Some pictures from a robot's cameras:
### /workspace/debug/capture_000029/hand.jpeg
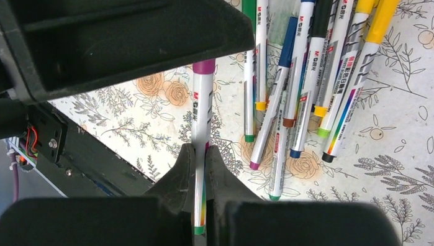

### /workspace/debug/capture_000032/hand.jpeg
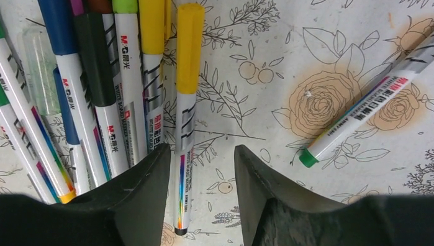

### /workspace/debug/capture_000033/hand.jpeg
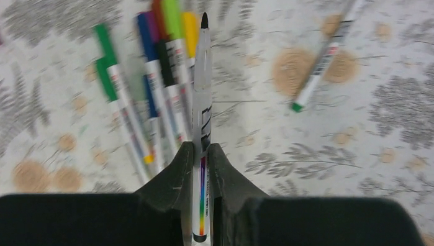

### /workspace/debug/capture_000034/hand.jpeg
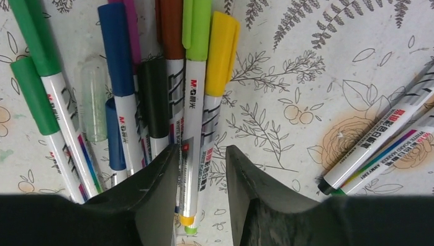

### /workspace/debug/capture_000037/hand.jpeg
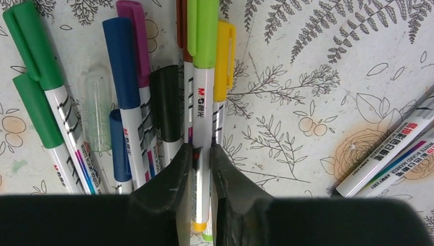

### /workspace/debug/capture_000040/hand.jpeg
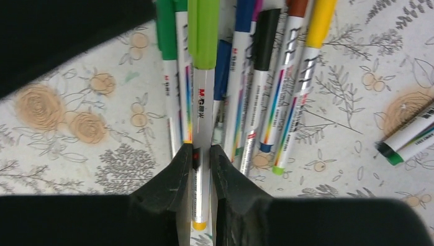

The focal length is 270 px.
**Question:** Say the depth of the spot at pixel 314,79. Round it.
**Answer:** Looks like 8 inches.

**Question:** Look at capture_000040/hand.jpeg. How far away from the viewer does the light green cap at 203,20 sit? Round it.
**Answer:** Roughly 4 inches from the viewpoint.

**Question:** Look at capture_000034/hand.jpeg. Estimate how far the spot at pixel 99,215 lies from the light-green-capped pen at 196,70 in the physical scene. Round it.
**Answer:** Straight line: 4 inches.

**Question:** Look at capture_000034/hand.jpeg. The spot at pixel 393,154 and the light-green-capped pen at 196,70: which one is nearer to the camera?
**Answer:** I'd say the light-green-capped pen at 196,70.

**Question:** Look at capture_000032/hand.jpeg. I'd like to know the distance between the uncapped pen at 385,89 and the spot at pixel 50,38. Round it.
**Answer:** About 6 inches apart.

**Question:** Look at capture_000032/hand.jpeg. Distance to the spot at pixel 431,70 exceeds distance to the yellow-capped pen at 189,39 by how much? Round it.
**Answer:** by 1 inch

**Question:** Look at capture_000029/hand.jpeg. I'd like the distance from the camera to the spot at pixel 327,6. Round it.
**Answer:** 8 inches.

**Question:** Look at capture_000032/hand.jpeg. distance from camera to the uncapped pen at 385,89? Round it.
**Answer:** Close to 6 inches.

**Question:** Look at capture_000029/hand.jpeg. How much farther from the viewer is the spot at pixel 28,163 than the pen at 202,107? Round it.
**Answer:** Estimated 12 inches.

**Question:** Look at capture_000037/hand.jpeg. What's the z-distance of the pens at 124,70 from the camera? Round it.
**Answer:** About 5 inches from the camera.

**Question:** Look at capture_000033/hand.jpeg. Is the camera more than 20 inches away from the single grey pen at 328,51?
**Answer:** no

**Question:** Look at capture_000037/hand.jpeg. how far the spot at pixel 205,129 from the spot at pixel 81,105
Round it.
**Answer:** 3 inches

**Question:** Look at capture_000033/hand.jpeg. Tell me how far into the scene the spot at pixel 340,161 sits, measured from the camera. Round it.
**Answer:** The camera is 11 inches from the spot at pixel 340,161.

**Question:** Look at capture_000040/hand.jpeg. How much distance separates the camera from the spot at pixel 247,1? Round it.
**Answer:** Estimated at 6 inches.

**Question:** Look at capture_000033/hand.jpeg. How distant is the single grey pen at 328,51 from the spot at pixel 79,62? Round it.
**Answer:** The distance is about 9 inches.

